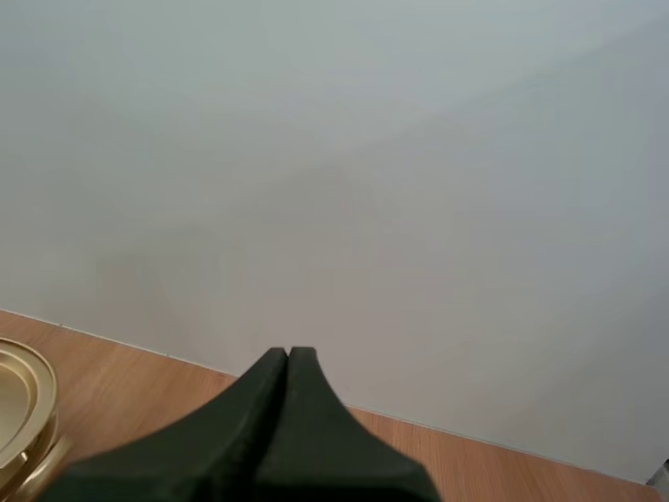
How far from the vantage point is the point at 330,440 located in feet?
0.21

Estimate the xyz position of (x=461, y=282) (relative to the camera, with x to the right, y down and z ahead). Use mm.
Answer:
(124, 28, 403)

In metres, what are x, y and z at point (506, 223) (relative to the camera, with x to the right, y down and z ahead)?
(0.156, -0.029, 0.372)

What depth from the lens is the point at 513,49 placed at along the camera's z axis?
0.31m

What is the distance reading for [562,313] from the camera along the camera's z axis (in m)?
0.41

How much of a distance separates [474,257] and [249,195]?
0.23 metres

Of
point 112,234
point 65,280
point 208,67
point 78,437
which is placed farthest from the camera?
point 65,280

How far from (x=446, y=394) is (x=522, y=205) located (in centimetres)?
23.3

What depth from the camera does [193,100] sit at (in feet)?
1.18

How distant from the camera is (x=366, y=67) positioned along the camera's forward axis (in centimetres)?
33.0

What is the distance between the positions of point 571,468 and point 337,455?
1.820ft

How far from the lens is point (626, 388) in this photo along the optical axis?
434 mm

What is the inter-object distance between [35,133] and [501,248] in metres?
0.46

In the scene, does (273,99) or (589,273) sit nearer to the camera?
(273,99)

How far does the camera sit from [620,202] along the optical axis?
13.90 inches

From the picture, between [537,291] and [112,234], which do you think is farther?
[112,234]

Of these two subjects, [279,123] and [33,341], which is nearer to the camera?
[279,123]

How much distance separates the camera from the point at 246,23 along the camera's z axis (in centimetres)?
32.6

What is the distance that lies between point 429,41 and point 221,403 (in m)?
0.32

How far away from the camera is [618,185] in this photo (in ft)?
1.14

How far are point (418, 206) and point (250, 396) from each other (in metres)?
0.32

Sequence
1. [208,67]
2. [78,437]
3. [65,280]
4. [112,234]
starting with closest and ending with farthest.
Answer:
[208,67], [78,437], [112,234], [65,280]

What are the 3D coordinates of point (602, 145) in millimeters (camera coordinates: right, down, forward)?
(222, -91, 335)
